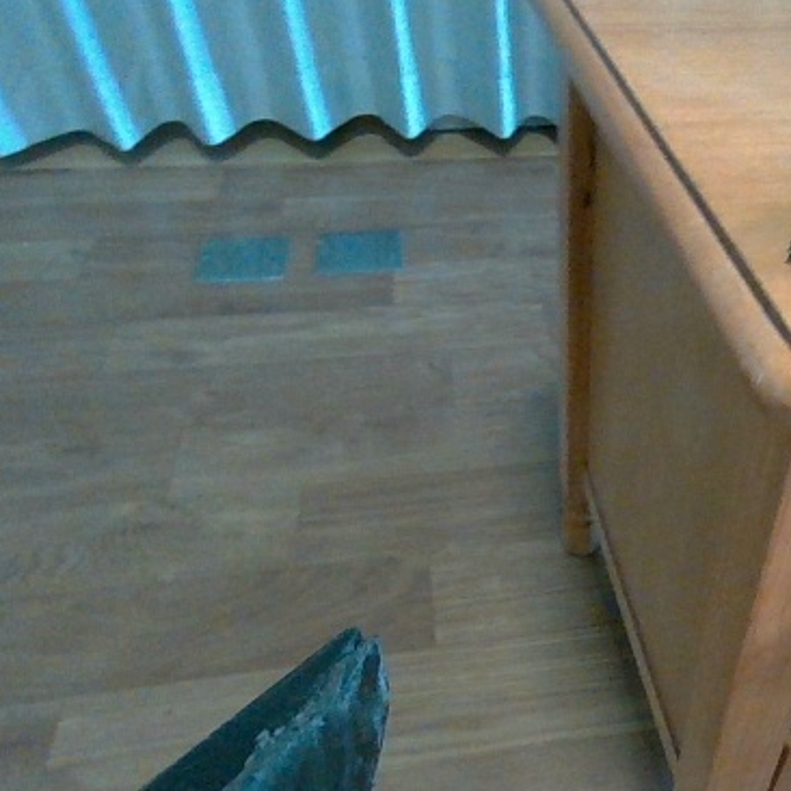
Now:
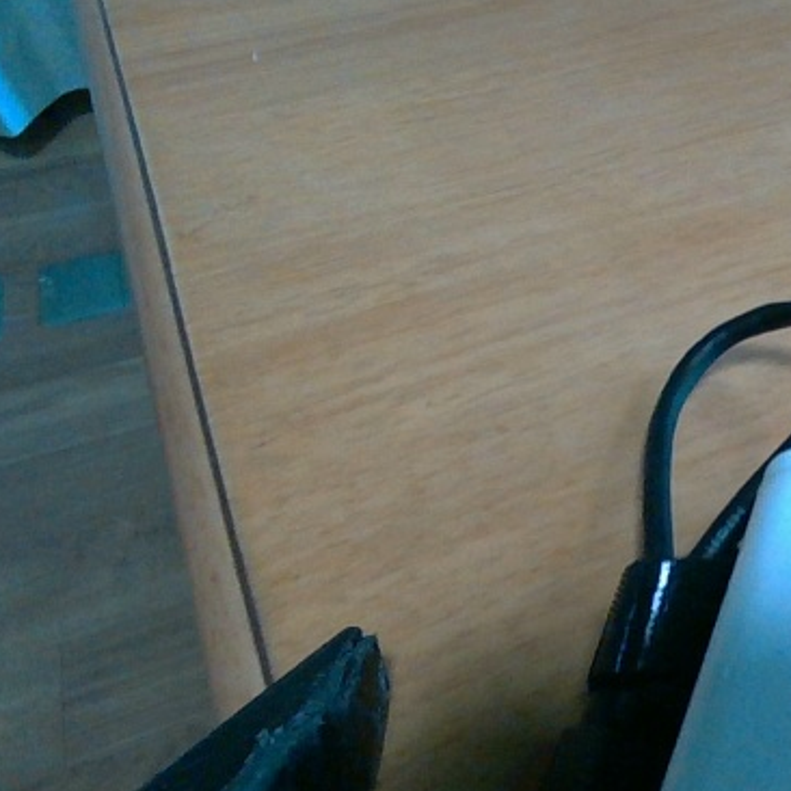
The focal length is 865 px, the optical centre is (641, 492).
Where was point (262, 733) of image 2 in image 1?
on the gripper
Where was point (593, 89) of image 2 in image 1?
out of view
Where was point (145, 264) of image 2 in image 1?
[615, 96]
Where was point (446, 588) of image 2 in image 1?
[769, 190]
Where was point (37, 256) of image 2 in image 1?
[317, 226]
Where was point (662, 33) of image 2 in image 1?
out of view
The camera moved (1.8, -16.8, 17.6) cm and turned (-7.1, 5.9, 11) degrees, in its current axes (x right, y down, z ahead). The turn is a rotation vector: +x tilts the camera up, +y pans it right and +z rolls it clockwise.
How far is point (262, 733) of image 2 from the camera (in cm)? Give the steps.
Same point in image 1: it moves with the camera, so can't triangulate
Depth by eye ≈ 7.8 cm
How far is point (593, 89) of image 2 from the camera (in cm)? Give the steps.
Same point in image 1: out of view, so can't triangulate
Depth by eye ≈ 23.0 cm
